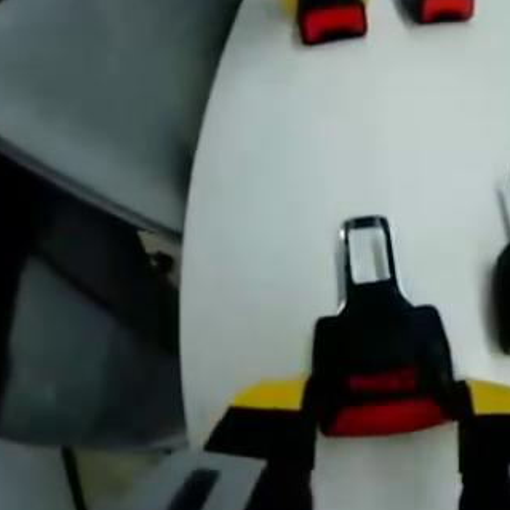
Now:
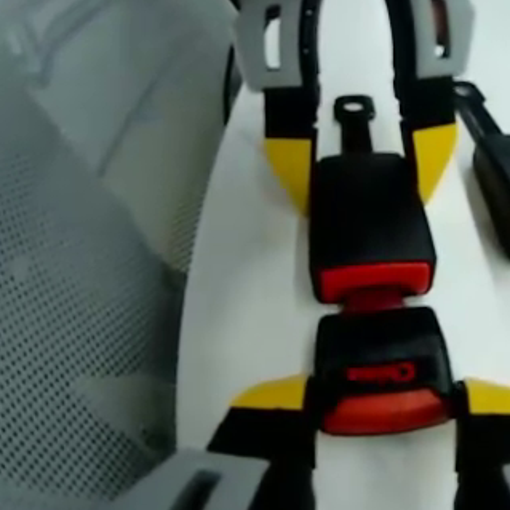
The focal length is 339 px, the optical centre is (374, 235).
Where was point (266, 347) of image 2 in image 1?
[265, 67]
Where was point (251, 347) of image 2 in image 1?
[256, 69]
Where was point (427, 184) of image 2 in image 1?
out of view
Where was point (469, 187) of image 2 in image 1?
[393, 1]
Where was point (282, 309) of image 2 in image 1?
[275, 52]
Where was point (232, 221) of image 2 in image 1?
[245, 31]
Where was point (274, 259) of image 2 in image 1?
[271, 37]
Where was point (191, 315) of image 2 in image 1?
[217, 69]
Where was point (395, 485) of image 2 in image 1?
[341, 111]
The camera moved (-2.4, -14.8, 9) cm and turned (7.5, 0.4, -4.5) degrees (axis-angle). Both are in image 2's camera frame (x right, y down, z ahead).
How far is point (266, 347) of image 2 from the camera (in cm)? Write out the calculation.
In image 1: (265, 67)
Lens distortion: too large to triangulate
Depth ≈ 13.8 cm
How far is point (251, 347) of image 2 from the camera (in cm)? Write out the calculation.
In image 1: (256, 69)
Lens distortion: too large to triangulate
Depth ≈ 13.8 cm
